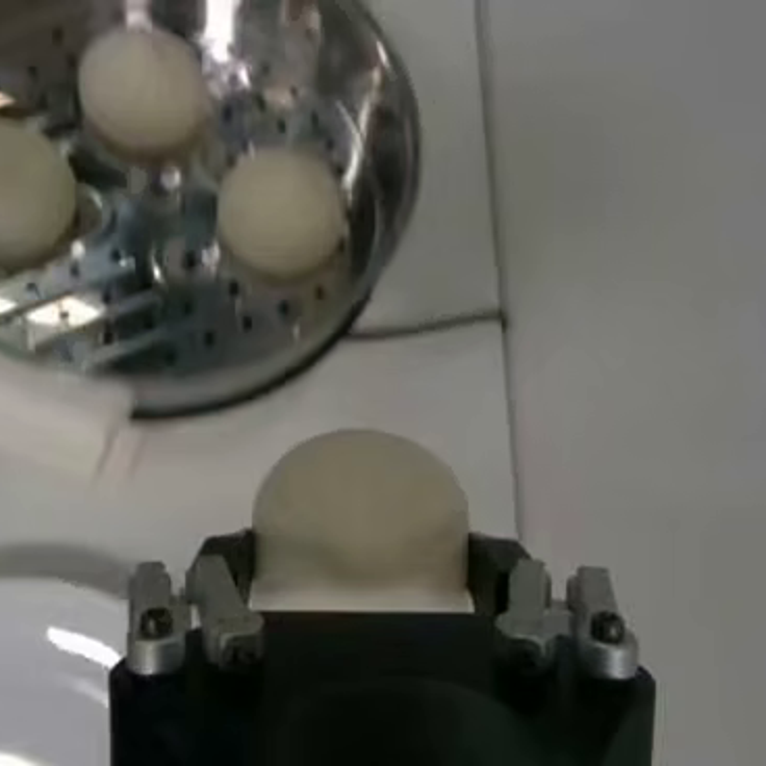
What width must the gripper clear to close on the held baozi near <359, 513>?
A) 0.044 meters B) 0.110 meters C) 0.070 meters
C) 0.070 meters
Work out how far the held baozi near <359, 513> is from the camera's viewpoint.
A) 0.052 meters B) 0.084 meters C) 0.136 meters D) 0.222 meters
D) 0.222 meters
